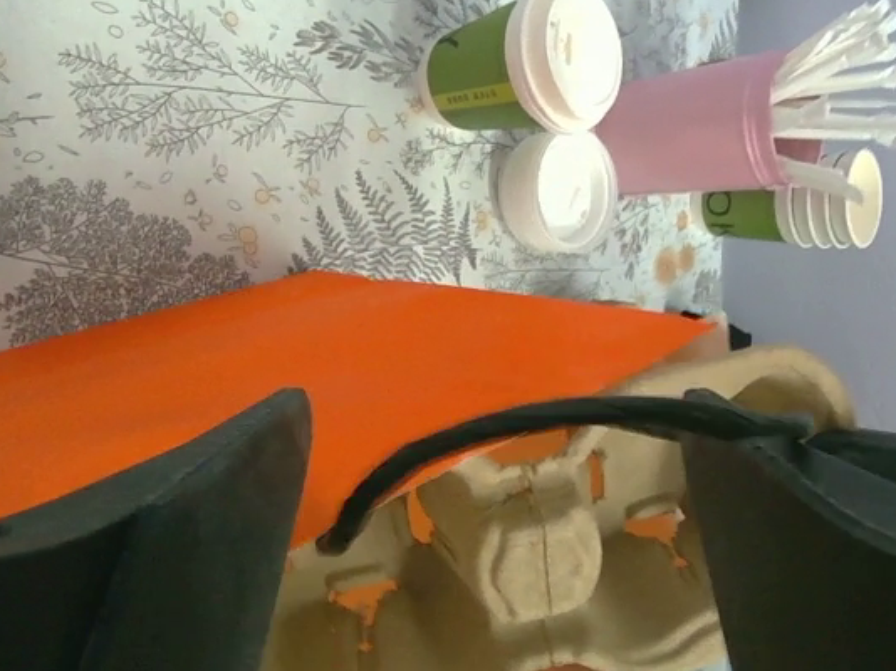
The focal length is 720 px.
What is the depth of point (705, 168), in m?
0.574
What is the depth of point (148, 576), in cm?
8.2
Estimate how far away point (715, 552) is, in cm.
12.8
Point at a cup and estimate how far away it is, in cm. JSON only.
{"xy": [522, 69], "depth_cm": 40.4}
